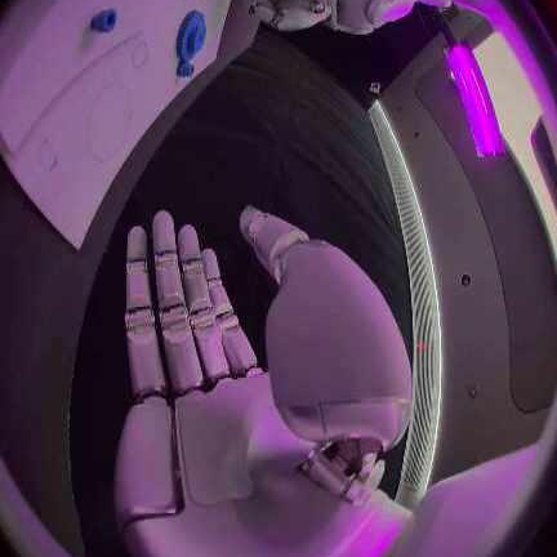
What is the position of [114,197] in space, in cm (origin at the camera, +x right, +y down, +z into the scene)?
(-19.5, -7.7, 13.9)

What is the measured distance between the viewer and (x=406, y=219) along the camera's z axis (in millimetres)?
1669

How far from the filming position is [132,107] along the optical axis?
10.5 centimetres

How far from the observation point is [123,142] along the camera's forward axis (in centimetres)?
11.8

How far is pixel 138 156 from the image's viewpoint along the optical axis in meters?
0.16

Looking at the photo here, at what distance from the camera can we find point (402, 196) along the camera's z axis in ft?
5.77

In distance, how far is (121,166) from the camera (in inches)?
5.23

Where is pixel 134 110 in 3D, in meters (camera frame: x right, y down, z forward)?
(-0.153, -0.147, 0.111)

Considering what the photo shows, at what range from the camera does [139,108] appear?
0.389 feet

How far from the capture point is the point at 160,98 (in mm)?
147

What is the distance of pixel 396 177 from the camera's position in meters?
1.84
